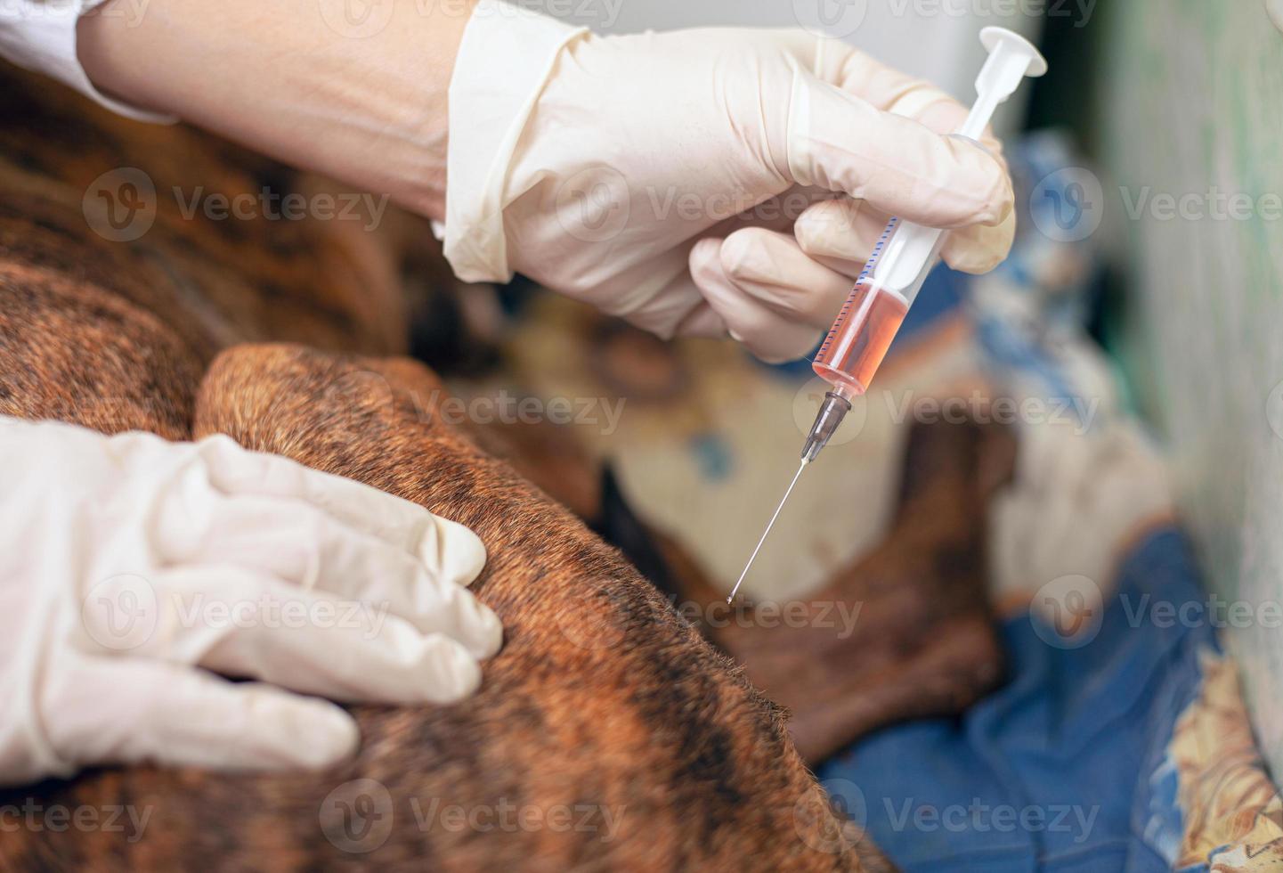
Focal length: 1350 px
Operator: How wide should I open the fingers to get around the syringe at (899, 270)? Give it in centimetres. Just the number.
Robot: 1.3
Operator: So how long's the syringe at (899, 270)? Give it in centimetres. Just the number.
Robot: 15.0
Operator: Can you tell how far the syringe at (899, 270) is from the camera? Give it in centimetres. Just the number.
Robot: 31.8
